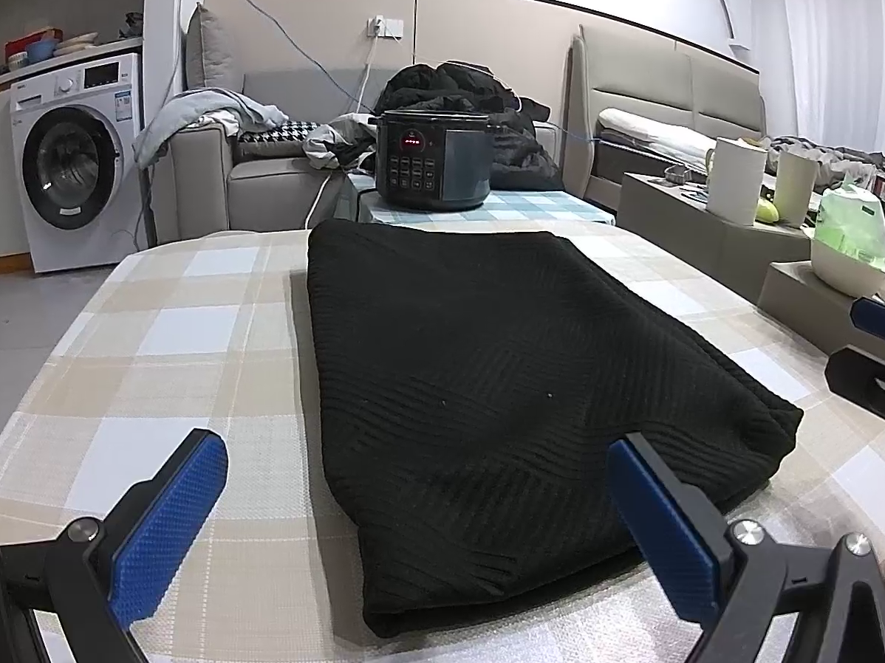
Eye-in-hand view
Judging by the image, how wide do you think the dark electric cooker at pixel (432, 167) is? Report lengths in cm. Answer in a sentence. The span of the dark electric cooker at pixel (432, 167) from edge to edge is 27.9 centimeters.
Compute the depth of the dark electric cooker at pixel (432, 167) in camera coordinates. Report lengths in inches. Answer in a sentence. From where the picture was taken, the dark electric cooker at pixel (432, 167) is about 39.8 inches away.
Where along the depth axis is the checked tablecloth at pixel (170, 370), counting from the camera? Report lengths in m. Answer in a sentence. The checked tablecloth at pixel (170, 370) appears at a camera distance of 0.330 meters.
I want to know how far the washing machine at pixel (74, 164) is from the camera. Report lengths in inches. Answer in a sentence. Along the camera's viewing axis, the washing machine at pixel (74, 164) is 57.6 inches out.
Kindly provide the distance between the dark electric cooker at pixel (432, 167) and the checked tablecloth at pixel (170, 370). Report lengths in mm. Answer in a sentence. The vector from the dark electric cooker at pixel (432, 167) to the checked tablecloth at pixel (170, 370) has a length of 812 millimeters.
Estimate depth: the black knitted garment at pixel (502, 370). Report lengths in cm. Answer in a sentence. From the viewpoint of this photo, the black knitted garment at pixel (502, 370) is 31.6 centimeters away.
